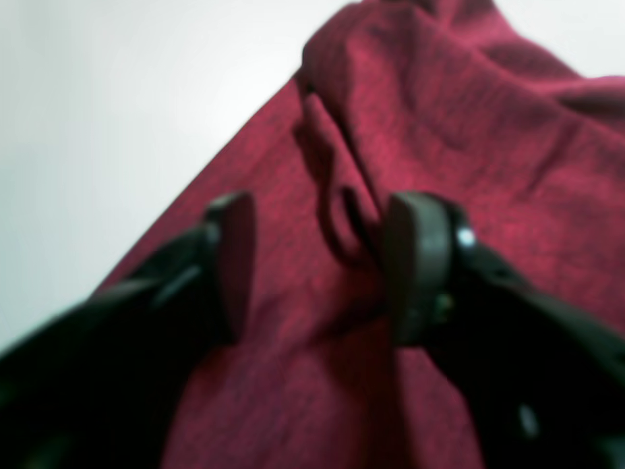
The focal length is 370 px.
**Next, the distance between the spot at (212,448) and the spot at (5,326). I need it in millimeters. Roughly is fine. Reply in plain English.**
Around 88 millimetres.

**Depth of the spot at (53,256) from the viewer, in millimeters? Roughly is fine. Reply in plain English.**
Approximately 142 millimetres.

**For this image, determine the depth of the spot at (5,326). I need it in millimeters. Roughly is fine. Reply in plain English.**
Around 134 millimetres.

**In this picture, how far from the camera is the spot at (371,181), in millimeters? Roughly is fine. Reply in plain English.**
I'd say 124 millimetres.

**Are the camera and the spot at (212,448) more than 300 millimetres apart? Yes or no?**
No

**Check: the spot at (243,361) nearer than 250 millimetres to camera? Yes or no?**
Yes

